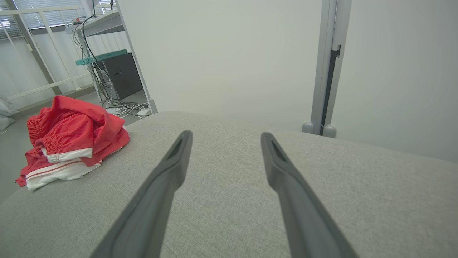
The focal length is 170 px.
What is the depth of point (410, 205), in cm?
19.4
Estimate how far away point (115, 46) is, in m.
2.540
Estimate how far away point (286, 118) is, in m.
0.666
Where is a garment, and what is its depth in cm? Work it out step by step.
Location: (78, 133)
Edge pixels: (39, 113), (87, 172)
Size in pixels = √((87 - 39)² + (172 - 113)²) = 76 px
True size ≈ 15.4 cm
Depth = focal length · true size / size in pixels = 170 · 15.4 / 76 = 34.4 cm
